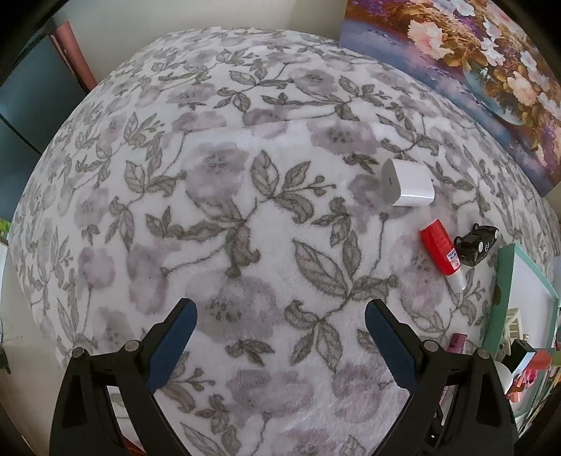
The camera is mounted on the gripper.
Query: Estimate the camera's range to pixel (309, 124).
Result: 199mm
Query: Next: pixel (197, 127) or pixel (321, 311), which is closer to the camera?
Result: pixel (321, 311)
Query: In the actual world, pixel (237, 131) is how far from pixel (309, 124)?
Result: 75mm
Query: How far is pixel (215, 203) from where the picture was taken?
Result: 179mm
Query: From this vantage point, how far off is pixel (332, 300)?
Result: 160mm
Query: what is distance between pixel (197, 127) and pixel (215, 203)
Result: 103mm
